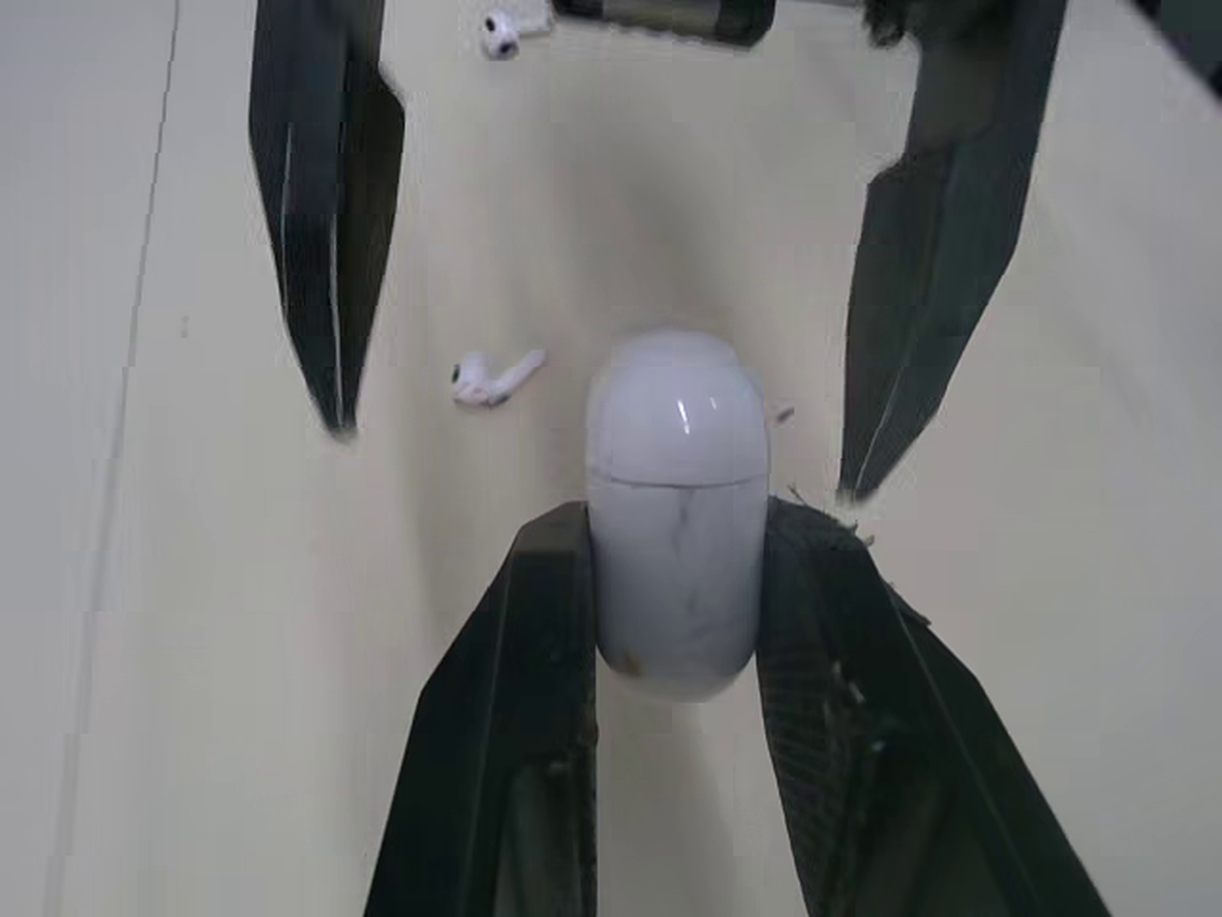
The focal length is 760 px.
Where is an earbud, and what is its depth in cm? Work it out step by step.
Pixel: (503, 33)
Edge pixels: (482, 34), (539, 34)
Apparent span = 539 - 482 = 57 px
Physical span: about 2.3 cm
Distance from the camera = focal length * physical span / apparent span = 760 * 2.3 / 57 = 30.7 cm
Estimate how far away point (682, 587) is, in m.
0.079
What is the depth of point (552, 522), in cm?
8.5
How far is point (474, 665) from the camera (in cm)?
6.7
